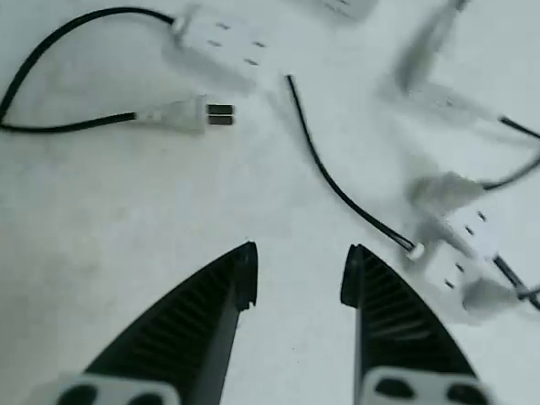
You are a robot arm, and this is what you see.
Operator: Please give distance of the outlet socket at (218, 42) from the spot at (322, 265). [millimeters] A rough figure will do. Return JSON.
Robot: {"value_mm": 141}
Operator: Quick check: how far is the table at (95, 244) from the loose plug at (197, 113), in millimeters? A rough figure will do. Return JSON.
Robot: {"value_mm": 92}
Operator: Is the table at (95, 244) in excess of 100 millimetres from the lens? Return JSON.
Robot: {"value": true}
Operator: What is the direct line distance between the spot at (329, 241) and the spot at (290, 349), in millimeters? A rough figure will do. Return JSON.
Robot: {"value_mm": 67}
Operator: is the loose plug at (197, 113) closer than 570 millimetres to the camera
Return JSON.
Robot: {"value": true}
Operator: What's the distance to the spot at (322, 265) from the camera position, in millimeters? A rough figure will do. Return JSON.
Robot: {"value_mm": 249}
